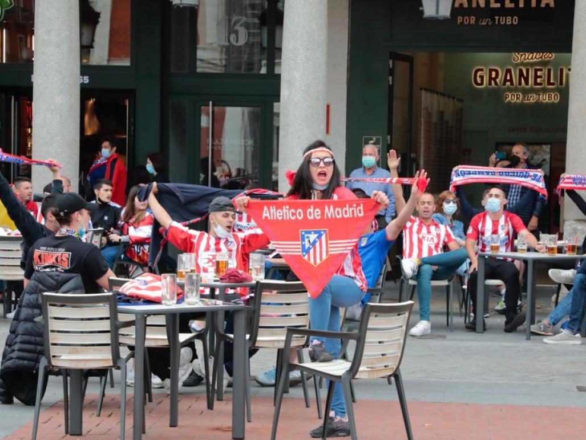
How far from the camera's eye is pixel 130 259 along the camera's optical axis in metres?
13.1

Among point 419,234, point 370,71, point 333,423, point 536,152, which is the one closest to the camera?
point 333,423

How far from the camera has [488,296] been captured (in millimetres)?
13014

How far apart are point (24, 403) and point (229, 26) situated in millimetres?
10144

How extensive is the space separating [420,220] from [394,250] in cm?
433

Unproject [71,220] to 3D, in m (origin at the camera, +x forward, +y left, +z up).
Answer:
(7.42, 1.46, 0.00)

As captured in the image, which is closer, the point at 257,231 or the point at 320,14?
the point at 257,231

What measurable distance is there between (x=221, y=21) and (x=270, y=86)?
126cm

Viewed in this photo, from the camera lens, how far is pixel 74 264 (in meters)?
7.39

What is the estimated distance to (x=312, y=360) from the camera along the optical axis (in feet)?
24.8

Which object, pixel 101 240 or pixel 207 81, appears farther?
pixel 207 81

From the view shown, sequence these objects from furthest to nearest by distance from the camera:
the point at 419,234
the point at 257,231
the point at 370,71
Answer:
the point at 370,71, the point at 419,234, the point at 257,231

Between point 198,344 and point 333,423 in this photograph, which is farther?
point 198,344

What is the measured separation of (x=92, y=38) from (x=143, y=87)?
1.14 meters

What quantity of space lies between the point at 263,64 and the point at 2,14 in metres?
3.95

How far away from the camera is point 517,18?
16.0 m

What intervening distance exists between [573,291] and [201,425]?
5213 mm

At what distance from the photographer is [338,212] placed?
24.1 feet

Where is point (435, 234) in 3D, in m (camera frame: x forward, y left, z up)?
(12.20, -1.55, -0.16)

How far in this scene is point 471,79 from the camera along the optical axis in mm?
20672

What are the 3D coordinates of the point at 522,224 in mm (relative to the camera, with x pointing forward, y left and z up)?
(12229, -2509, -47)

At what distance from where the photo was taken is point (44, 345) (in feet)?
21.8

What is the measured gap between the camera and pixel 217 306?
22.6 ft
